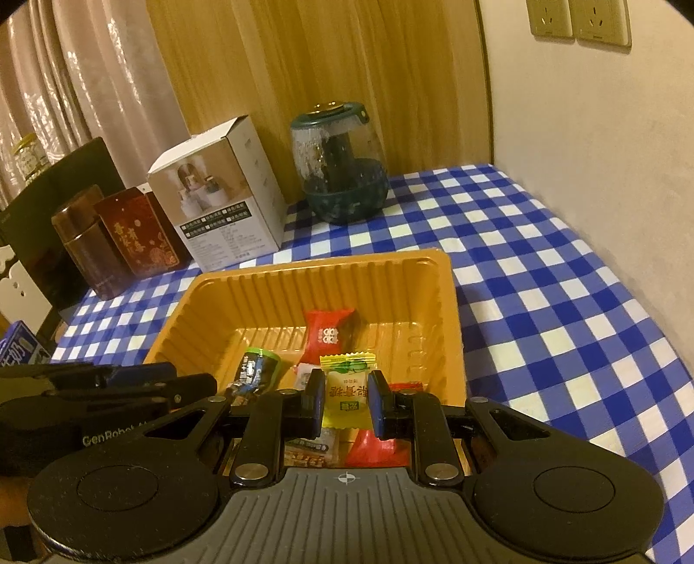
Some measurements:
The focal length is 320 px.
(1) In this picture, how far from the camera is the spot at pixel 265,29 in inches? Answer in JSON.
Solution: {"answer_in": 13.5}
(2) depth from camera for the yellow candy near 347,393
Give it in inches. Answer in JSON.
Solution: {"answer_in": 5.4}
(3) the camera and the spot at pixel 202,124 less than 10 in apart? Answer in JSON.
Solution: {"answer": false}
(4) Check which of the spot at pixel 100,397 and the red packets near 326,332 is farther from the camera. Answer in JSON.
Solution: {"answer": "red packets near 326,332"}
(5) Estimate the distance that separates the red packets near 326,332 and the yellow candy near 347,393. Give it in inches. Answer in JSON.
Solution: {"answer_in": 5.9}
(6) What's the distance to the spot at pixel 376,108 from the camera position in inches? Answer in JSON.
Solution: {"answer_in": 17.8}
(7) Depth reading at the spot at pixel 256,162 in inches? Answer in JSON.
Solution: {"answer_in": 16.8}
